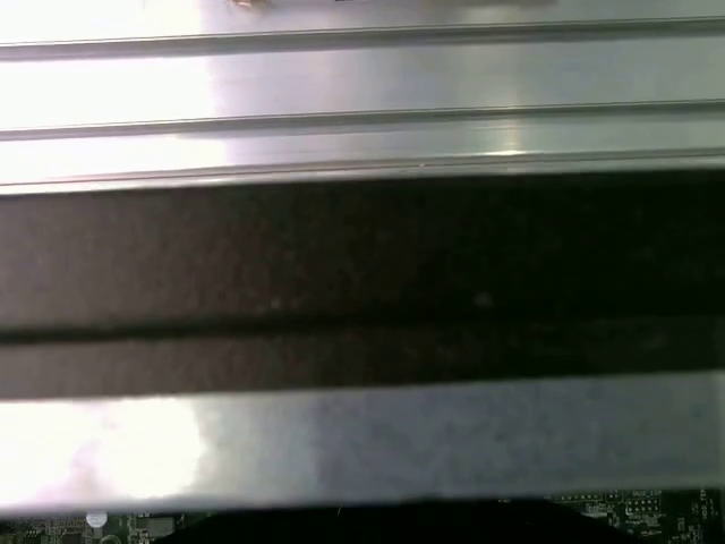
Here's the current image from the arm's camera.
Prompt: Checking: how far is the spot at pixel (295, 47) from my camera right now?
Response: 20.5 cm, roughly.

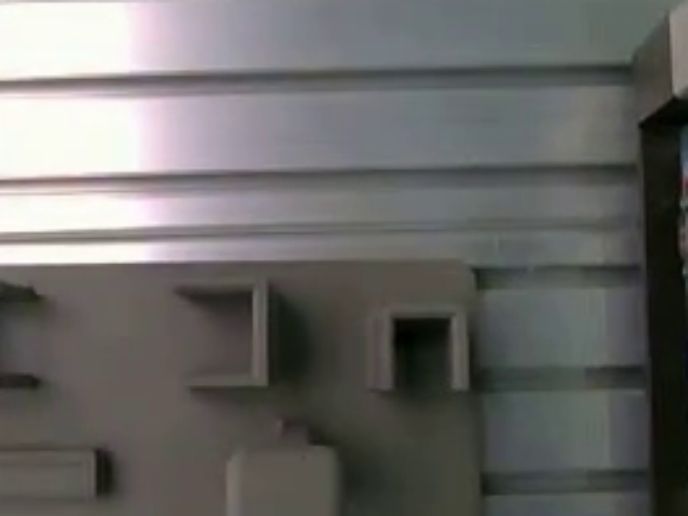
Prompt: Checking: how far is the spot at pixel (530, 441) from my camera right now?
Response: 40.1 cm, roughly.

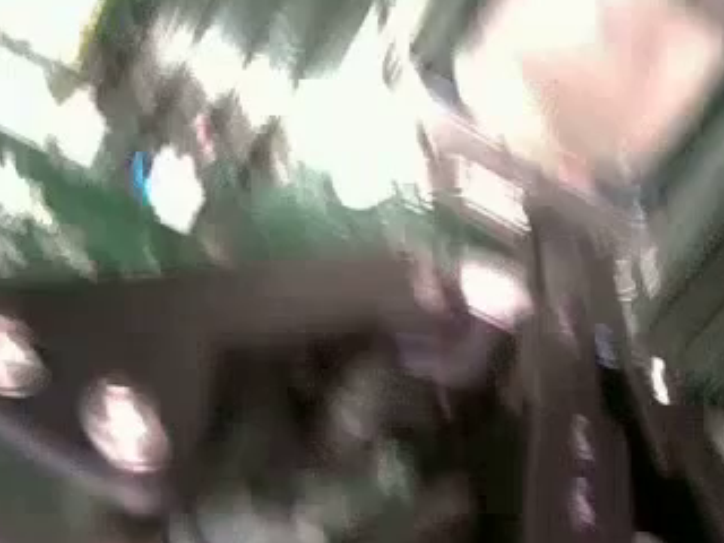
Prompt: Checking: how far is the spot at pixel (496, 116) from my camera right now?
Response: 19.3 cm, roughly.

